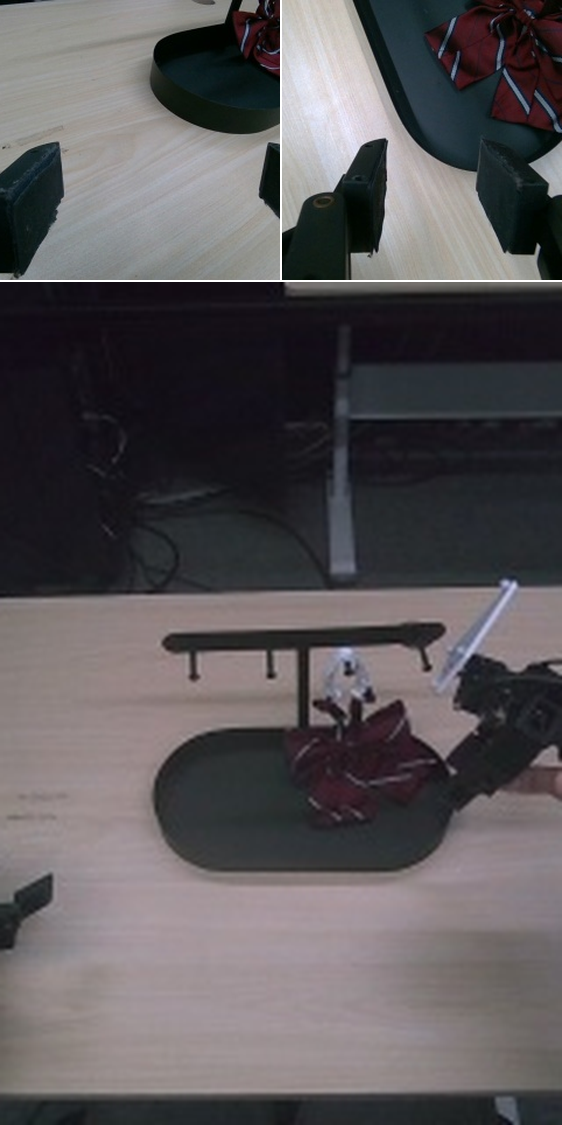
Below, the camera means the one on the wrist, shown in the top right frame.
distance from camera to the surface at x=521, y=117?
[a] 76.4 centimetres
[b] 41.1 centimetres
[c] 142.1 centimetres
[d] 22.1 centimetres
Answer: d
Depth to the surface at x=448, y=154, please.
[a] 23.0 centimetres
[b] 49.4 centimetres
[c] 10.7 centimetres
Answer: a
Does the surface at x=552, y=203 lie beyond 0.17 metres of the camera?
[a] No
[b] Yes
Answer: a
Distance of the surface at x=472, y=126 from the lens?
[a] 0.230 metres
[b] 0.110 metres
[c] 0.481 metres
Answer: a
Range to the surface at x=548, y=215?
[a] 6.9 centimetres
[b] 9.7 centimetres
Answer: a
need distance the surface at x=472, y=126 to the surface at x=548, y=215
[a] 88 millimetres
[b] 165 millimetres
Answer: b
